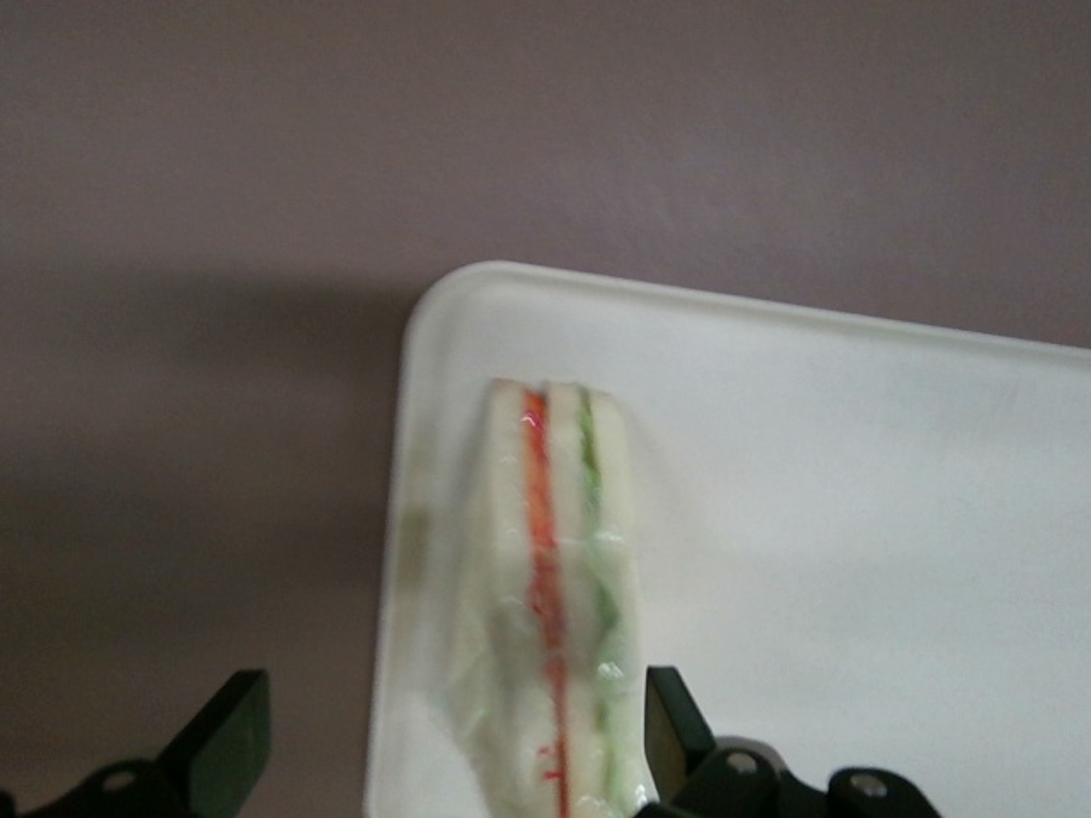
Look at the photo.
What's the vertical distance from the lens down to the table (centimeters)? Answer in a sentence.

The lens's height over the table is 25 centimetres.

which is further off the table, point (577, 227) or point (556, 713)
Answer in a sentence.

Of point (577, 227) and point (556, 713), point (556, 713) is higher.

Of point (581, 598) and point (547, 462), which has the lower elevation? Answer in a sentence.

The one that's lower is point (547, 462).

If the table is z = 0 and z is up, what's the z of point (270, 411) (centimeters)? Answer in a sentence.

Relative to the table, the height of point (270, 411) is 0 centimetres.

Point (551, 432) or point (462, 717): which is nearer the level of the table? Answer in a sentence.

Of point (551, 432) and point (462, 717), point (551, 432) is lower.

